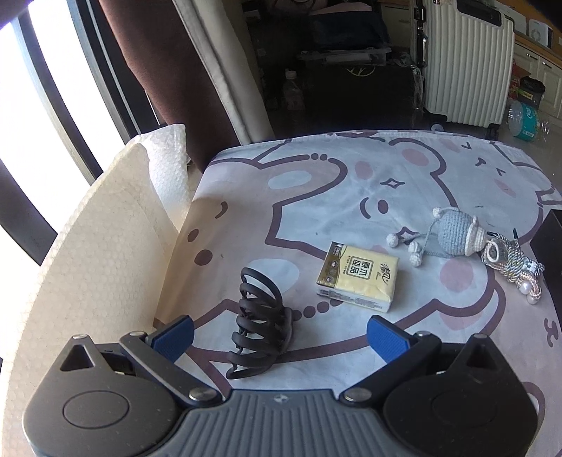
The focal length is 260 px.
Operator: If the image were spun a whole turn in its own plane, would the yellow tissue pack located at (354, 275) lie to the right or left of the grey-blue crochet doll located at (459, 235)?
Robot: left
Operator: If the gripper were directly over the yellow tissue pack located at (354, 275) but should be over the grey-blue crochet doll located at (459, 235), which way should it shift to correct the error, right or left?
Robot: right
